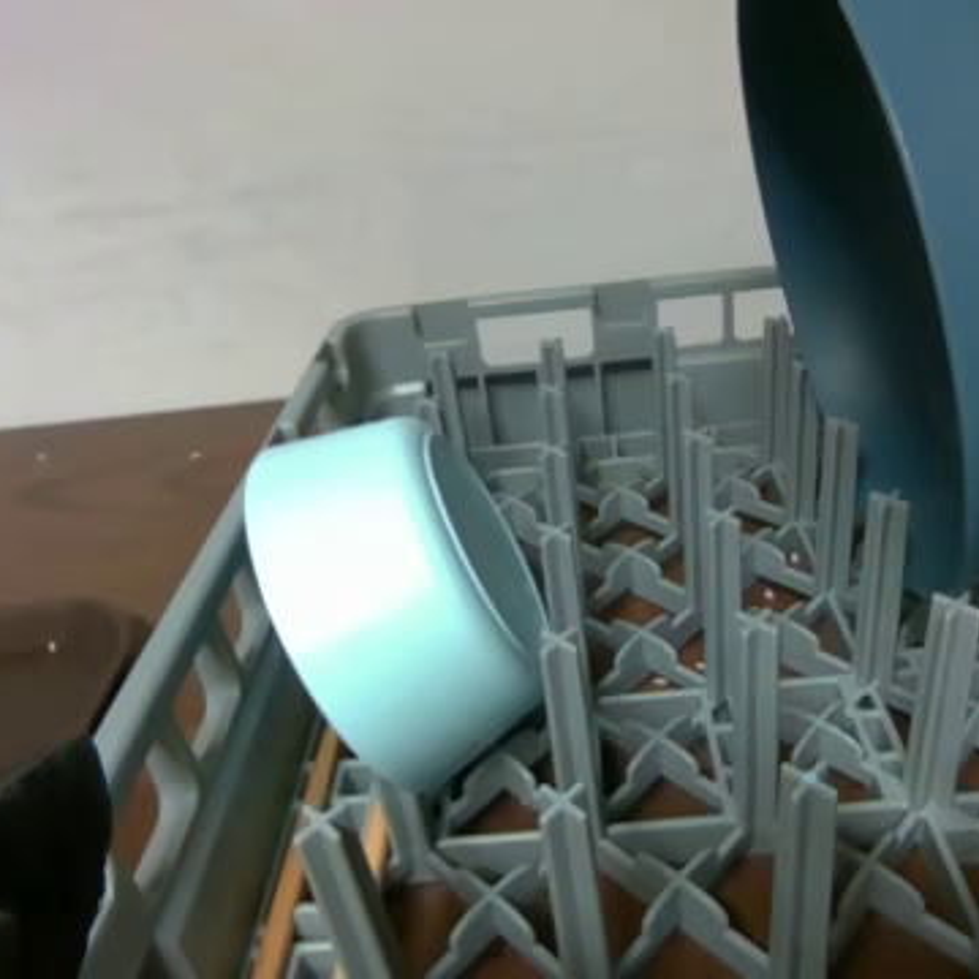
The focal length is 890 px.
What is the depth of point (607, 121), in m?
0.542
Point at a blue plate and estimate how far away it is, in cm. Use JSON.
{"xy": [945, 273], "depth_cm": 17.2}
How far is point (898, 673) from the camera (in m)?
0.313
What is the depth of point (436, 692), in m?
0.233
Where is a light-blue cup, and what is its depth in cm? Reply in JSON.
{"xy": [387, 613], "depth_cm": 22.5}
